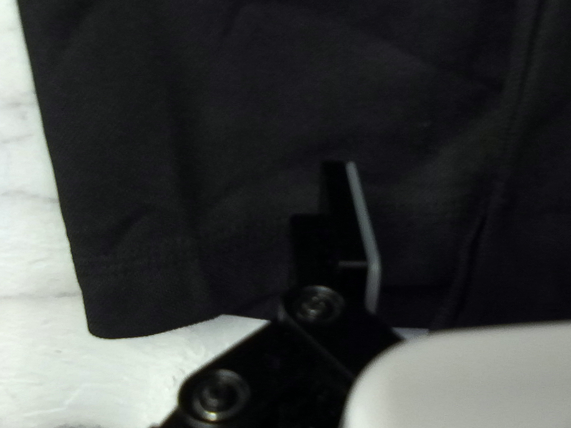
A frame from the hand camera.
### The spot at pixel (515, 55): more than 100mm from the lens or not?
Yes

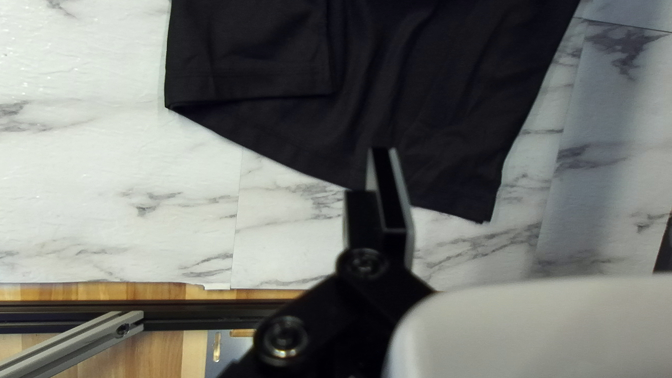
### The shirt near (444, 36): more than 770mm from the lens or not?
No

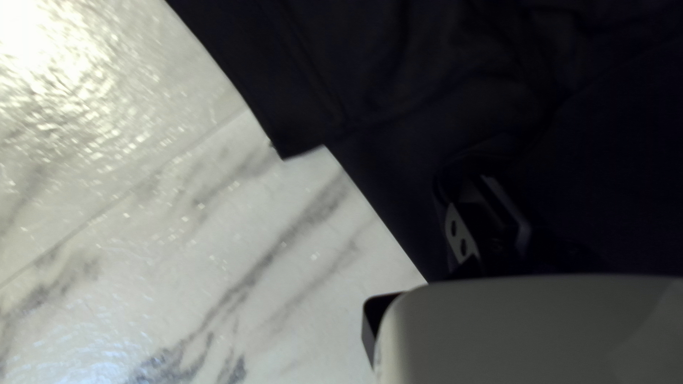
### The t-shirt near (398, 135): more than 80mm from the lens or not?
Yes

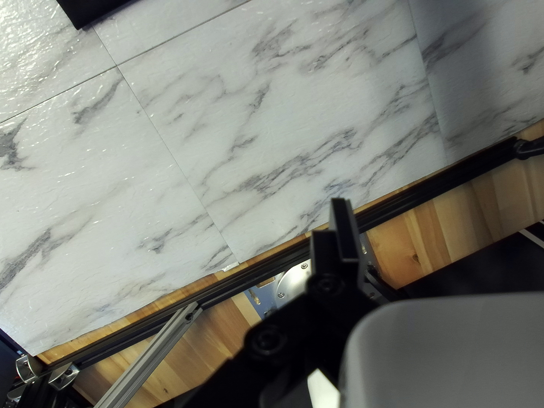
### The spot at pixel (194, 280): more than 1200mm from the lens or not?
No

